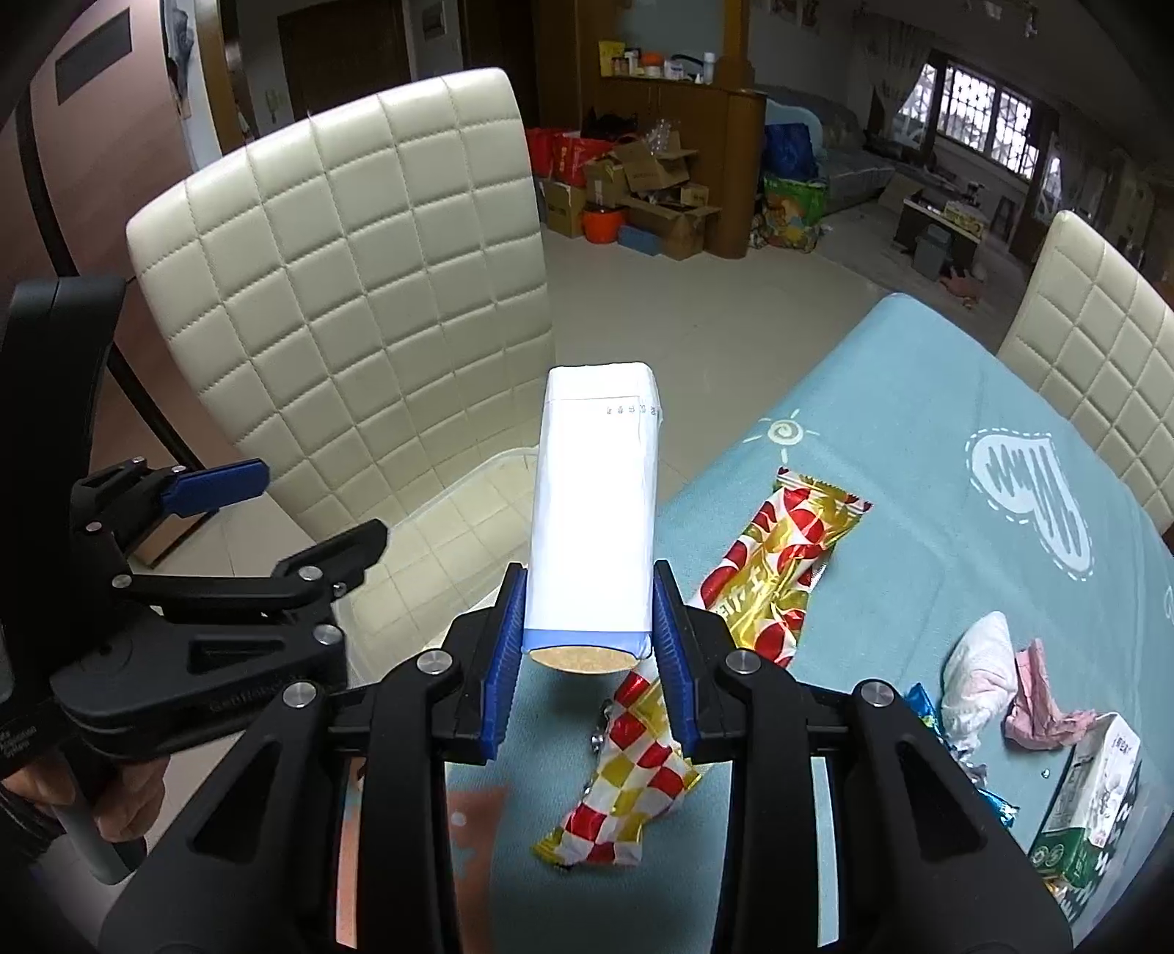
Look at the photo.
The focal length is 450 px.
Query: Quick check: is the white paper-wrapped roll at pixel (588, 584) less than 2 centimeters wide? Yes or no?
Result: no
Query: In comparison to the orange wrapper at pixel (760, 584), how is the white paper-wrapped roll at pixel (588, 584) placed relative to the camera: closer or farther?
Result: closer
